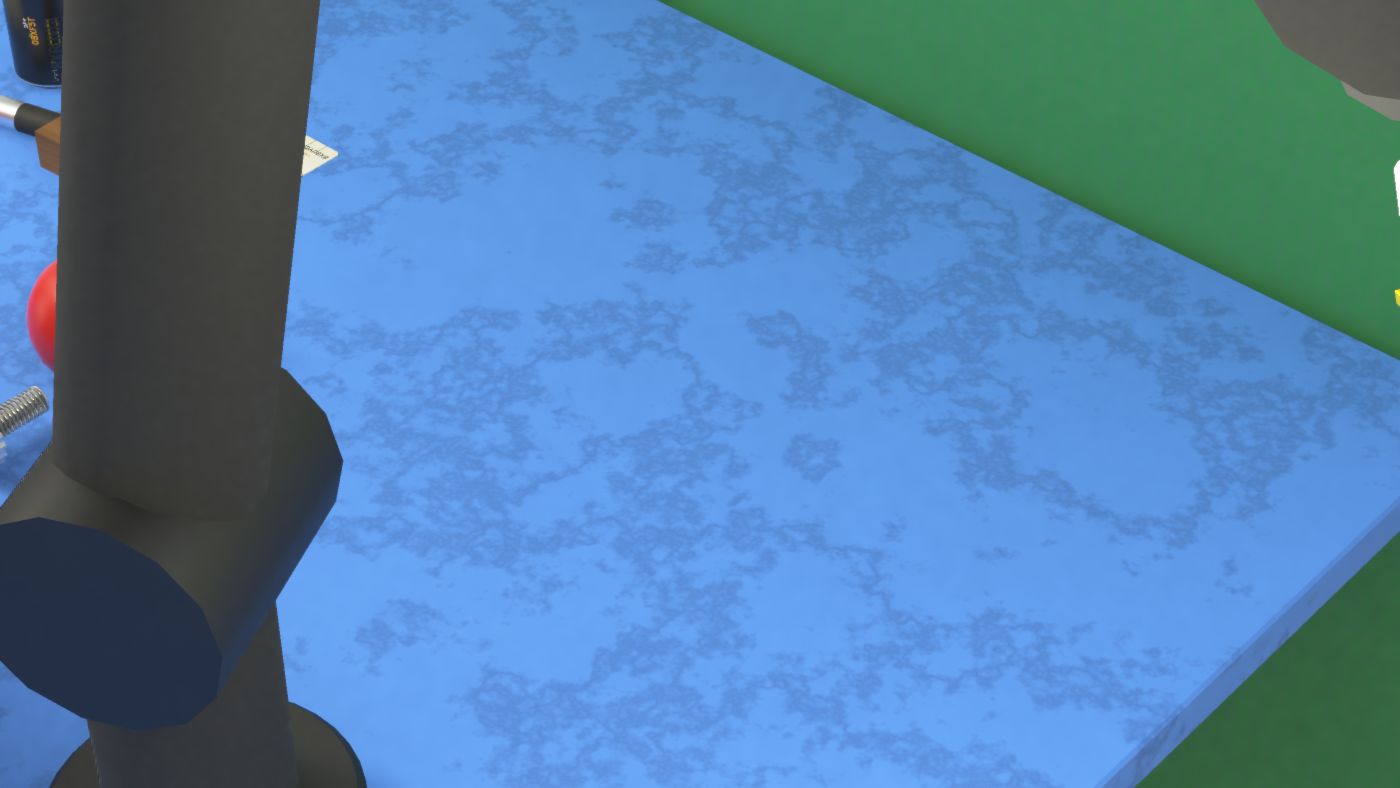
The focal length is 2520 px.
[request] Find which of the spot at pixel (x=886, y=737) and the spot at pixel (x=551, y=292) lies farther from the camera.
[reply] The spot at pixel (x=551, y=292) is the farther one.
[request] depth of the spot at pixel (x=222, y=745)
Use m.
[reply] That's 1.01 metres.
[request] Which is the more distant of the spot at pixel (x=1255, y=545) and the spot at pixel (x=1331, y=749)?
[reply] The spot at pixel (x=1331, y=749) is the more distant one.
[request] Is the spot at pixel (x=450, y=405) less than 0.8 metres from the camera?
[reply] No.
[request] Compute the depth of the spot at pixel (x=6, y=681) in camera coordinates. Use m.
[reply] It's roughly 1.18 metres from the lens.
